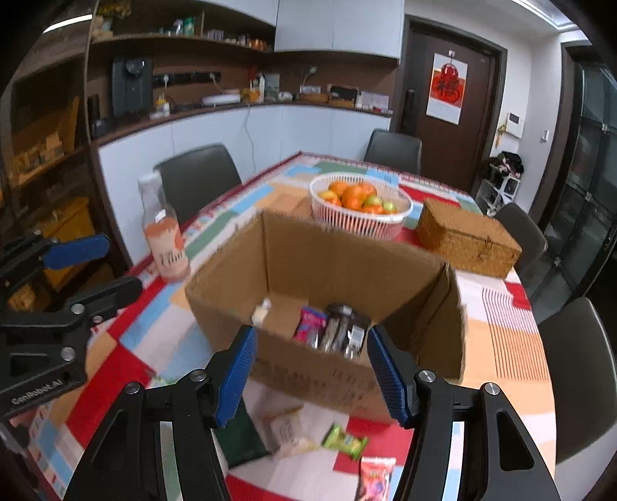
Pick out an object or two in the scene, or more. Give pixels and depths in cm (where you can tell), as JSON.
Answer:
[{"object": "dark green packet", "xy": [239, 439], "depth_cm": 19.8}, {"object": "green candy", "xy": [344, 441], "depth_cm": 20.5}, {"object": "open cardboard box", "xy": [308, 250], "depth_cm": 29.0}, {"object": "red packet", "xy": [373, 478]}, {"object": "beige packet", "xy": [285, 427], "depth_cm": 20.4}, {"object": "wicker box", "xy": [469, 238], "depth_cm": 41.5}]

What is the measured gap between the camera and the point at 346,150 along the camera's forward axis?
177.5 centimetres

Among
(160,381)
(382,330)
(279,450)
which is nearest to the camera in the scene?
(382,330)

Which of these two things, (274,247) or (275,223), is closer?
(275,223)

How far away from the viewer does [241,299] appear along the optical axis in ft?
0.938

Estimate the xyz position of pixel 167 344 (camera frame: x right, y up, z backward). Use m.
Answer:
(-0.210, -0.115, -0.286)

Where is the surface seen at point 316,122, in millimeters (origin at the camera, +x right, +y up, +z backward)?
(35, 1171, -1696)

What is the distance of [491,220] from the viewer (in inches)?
19.81

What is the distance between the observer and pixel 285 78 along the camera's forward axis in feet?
5.664

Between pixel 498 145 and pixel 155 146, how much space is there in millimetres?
2540

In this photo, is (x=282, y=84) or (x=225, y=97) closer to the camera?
(x=225, y=97)

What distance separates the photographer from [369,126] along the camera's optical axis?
1.597 metres

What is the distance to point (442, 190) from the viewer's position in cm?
89.7

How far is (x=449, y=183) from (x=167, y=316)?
8.372ft

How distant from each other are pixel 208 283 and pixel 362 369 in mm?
155

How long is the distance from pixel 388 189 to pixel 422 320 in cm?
46.2

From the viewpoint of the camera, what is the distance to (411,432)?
21.9 centimetres

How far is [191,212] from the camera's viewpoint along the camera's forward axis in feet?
2.548
